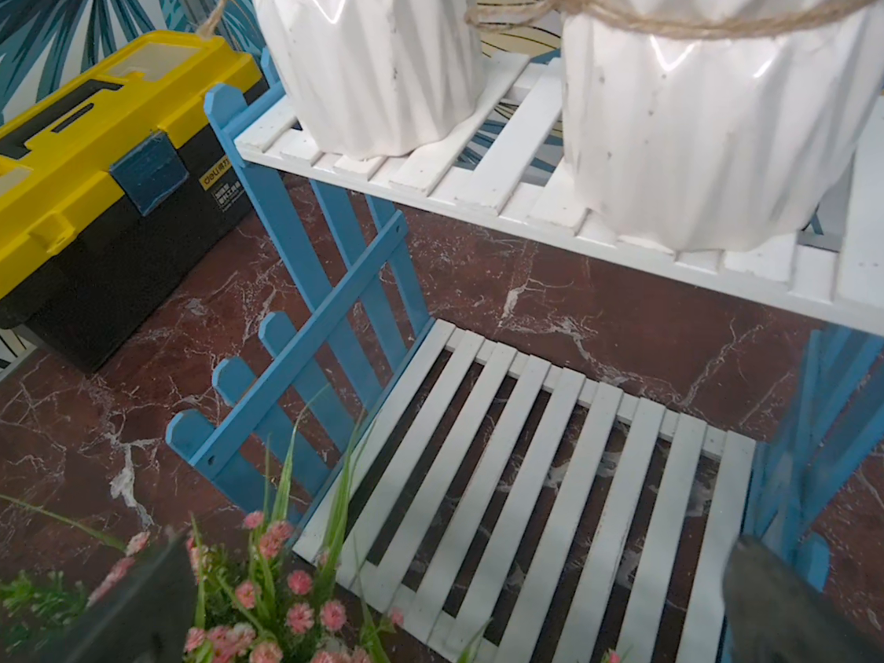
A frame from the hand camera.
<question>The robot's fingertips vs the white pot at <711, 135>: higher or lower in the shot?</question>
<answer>The robot's fingertips are lower in the shot.</answer>
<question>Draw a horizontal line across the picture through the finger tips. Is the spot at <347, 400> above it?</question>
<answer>Yes.</answer>
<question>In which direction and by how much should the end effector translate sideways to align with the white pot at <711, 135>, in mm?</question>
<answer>Seen from the wrist camera, the white pot at <711, 135> is offset from the fingertips by 65 mm right.</answer>
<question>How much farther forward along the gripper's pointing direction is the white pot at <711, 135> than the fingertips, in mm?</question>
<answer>In the pointing direction, the distance still to close between the jaws and the white pot at <711, 135> is 74 mm.</answer>
